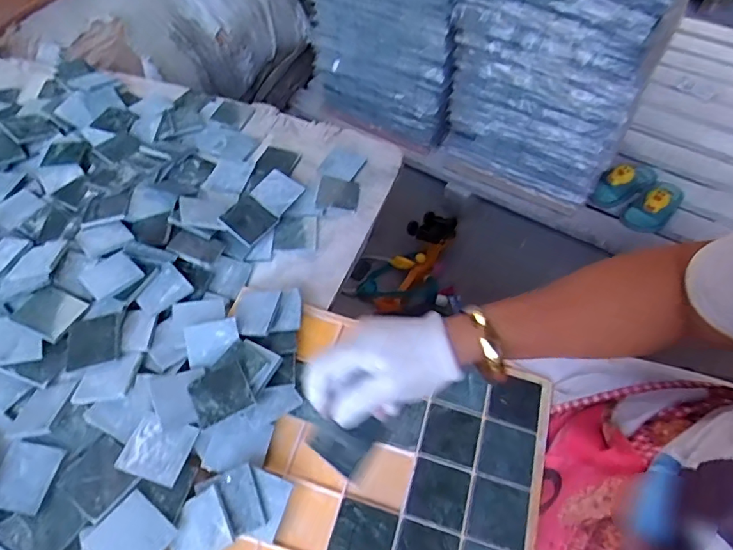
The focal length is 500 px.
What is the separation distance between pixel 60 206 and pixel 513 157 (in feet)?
3.114

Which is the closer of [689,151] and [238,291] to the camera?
[238,291]

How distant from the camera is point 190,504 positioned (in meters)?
0.403

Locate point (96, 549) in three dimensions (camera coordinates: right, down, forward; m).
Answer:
(-0.203, 0.206, 0.378)

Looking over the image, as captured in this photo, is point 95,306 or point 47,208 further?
point 47,208

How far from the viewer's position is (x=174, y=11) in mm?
1048

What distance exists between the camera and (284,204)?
22.88 inches

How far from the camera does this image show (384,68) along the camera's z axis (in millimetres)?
1217

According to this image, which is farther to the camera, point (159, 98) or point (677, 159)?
point (677, 159)

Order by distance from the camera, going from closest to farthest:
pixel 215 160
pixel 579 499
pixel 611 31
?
pixel 579 499 → pixel 215 160 → pixel 611 31

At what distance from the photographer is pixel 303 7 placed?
132.1 centimetres

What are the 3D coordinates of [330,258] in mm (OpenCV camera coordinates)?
(-40, -18, 563)

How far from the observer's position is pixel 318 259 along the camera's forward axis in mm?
562

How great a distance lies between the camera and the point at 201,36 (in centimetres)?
107.0

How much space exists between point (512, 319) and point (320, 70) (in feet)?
3.624

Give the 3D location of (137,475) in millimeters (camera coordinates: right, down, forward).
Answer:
(-182, 159, 399)

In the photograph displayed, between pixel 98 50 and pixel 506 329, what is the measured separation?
909 millimetres

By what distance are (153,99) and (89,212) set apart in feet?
0.825

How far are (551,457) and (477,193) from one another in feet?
2.966

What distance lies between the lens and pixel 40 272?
490mm

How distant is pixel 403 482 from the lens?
0.441 meters

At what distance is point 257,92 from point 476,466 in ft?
3.626

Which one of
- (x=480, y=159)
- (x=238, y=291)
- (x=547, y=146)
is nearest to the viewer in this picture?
(x=238, y=291)
